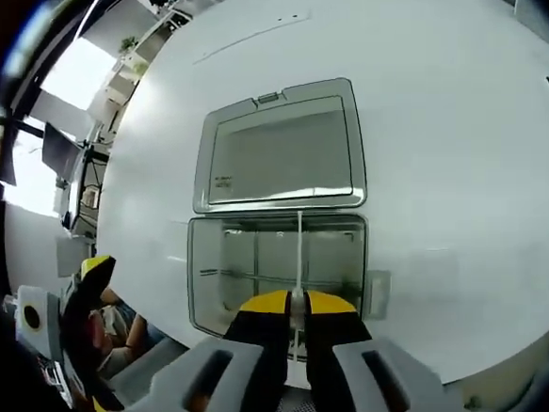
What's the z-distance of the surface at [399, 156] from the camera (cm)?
15.5
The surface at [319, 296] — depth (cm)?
9.8
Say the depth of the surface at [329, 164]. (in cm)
15.0
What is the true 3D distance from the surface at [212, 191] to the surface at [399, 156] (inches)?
7.4
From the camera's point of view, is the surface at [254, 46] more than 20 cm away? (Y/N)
Y
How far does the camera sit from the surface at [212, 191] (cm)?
19.7
